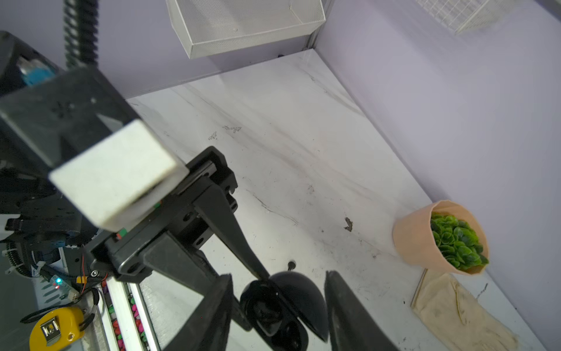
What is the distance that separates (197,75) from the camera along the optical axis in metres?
0.57

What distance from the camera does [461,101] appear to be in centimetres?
45.6

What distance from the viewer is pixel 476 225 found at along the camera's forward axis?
0.42 metres

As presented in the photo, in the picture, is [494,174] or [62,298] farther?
[494,174]

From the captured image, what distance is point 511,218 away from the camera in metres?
0.46

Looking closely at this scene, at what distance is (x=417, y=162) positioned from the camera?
591 mm

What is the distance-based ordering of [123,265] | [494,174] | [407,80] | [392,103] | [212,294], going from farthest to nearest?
[392,103], [407,80], [494,174], [123,265], [212,294]

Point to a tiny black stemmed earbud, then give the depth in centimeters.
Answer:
(291, 265), 41.8 centimeters

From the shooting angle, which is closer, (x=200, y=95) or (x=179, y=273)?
(x=179, y=273)

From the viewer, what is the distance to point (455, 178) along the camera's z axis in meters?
0.53

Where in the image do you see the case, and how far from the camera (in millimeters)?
(273, 313), 109 millimeters

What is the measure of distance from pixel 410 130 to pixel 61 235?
0.77m

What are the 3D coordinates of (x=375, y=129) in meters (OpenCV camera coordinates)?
(0.312, -0.120, 0.629)

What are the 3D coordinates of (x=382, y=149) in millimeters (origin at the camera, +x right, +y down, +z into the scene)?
(322, -59, 605)

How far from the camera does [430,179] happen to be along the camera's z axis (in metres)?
0.58

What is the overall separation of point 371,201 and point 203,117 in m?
0.49

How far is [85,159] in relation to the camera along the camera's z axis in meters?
0.06

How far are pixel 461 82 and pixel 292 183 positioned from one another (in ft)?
1.44

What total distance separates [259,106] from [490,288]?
755 mm
